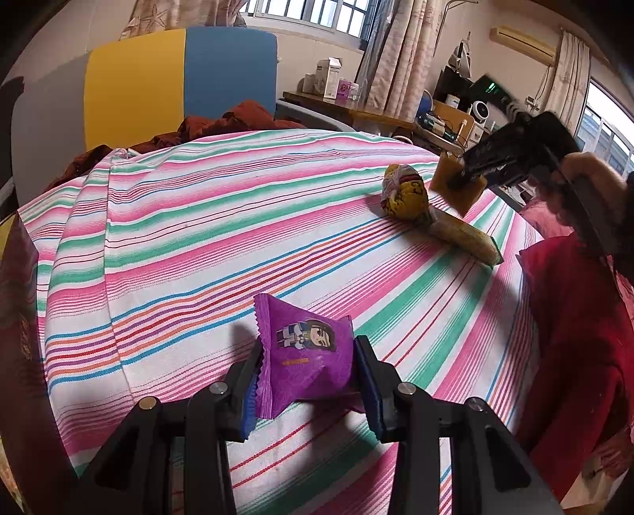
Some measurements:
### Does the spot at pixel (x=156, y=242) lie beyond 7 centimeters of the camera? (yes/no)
yes

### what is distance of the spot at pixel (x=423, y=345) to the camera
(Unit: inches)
approx. 5.8 inches

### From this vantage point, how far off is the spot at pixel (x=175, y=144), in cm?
approx. 52.6 centimeters

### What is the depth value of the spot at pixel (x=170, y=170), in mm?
approx. 249 millimeters

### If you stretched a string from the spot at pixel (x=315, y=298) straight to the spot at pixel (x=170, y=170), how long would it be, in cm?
approx. 25.0 centimeters

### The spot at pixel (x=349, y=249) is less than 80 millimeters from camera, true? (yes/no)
no

